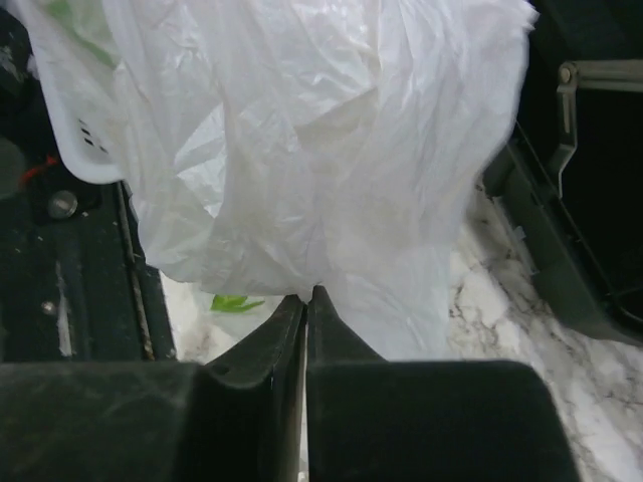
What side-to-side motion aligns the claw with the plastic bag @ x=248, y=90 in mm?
Left by 17 mm
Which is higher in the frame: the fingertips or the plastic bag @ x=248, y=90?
The plastic bag @ x=248, y=90
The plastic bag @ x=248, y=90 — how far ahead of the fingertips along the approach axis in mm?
33 mm
